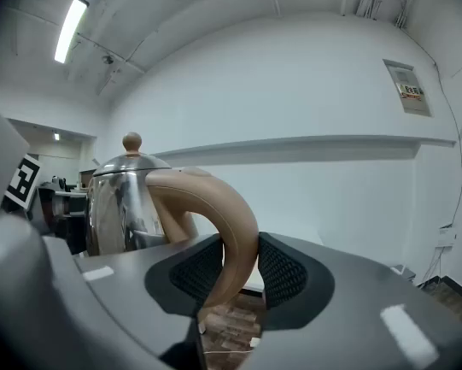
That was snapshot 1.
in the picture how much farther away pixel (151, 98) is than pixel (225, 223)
Approximately 136.2 centimeters.
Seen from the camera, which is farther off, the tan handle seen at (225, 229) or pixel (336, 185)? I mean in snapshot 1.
My answer is pixel (336, 185).
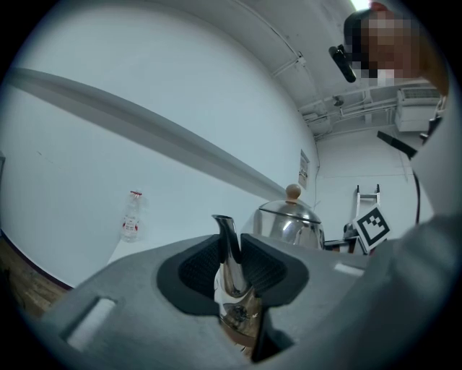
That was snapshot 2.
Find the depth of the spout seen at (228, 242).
It's about 10.4 centimeters away.
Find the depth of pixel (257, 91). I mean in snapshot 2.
It's roughly 91.7 centimeters from the lens.
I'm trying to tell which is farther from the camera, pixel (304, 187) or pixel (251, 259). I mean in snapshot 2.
I'd go with pixel (304, 187).
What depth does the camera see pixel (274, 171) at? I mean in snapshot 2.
Around 100.3 centimeters.
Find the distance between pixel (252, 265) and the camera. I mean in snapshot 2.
8.7 centimeters from the camera.
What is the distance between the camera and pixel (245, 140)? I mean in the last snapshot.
The depth is 79.0 centimeters.
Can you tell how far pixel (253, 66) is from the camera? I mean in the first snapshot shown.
Around 85.1 centimeters.
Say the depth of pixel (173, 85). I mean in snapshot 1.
Estimated at 126.6 centimeters.
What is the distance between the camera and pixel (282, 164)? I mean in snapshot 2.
109.7 centimeters or so.
